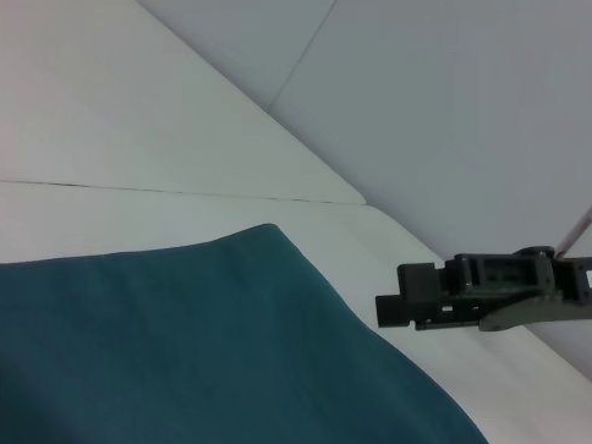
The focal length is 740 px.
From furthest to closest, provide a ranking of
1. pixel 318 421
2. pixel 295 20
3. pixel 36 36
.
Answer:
pixel 295 20
pixel 36 36
pixel 318 421

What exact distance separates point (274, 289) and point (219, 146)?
282mm

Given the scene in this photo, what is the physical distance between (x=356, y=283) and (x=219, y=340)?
24.1 cm

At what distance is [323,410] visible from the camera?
1.294 feet

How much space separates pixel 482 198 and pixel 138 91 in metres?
0.377

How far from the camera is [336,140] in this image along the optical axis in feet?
2.922

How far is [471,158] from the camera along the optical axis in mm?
813

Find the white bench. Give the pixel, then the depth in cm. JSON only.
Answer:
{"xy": [16, 142], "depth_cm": 47.3}

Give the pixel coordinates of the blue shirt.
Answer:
(152,372)

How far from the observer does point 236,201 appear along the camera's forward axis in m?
0.615

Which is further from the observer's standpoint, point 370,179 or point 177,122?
point 370,179

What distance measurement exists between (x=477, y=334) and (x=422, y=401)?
0.822 ft

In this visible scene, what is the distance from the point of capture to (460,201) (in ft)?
2.689

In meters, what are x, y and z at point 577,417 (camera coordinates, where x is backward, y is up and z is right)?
(-0.640, -0.162, 0.232)

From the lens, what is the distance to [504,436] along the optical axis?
527 millimetres

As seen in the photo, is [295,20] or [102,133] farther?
[295,20]

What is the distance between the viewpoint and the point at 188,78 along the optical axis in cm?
85.6

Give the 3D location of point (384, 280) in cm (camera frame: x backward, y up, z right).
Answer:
(-65.7, -5.1, 7.7)

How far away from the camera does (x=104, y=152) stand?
54.1 centimetres
